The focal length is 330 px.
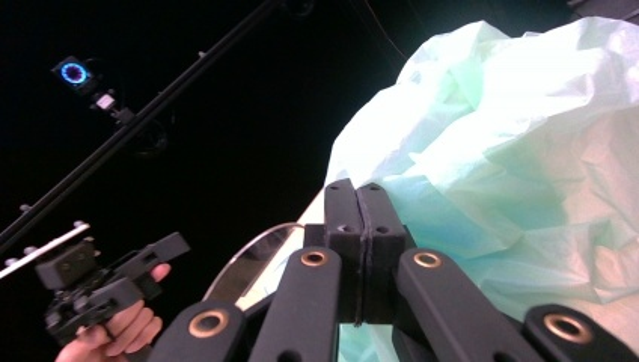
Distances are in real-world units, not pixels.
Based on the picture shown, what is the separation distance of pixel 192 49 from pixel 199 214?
1.802 ft

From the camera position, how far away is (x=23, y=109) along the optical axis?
0.842 metres

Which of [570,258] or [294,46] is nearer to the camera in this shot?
[570,258]

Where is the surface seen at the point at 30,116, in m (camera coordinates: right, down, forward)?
(-0.754, -0.167, 0.851)

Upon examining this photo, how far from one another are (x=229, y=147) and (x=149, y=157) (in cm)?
26.0

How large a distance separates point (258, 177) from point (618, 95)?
1.179 metres

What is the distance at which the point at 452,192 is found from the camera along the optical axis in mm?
102

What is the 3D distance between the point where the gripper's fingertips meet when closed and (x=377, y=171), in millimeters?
20

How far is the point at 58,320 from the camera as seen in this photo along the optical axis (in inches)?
11.49

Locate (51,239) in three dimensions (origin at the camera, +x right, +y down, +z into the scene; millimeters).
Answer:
(-731, 160, 890)

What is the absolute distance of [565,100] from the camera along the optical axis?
9.5cm

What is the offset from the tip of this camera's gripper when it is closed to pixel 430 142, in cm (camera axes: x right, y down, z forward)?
(3.4, -2.1, 1.3)

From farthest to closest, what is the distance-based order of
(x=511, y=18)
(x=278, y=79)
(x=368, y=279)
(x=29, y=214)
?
(x=511, y=18) → (x=278, y=79) → (x=29, y=214) → (x=368, y=279)

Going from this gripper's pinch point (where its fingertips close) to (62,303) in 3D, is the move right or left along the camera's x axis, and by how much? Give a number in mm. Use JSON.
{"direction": "left", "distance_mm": 248}

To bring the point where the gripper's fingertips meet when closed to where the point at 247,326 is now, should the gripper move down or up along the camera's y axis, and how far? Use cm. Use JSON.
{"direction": "down", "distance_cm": 1.9}

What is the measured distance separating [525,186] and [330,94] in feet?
4.304

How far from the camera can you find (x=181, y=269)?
1.106m

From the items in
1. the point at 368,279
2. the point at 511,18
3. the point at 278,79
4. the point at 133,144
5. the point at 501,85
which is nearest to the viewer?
the point at 368,279

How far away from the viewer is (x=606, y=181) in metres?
0.098

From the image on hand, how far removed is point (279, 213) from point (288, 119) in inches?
14.40

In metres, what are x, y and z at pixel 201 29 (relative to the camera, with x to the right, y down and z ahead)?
(-0.383, -0.492, 1.060)

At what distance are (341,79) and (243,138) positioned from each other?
498 mm

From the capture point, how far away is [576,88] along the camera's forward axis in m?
0.095

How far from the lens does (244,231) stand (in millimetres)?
1220

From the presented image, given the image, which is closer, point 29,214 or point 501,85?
point 501,85

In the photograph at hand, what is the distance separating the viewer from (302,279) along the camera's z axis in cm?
6.4

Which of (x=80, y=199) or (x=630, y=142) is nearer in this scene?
(x=630, y=142)
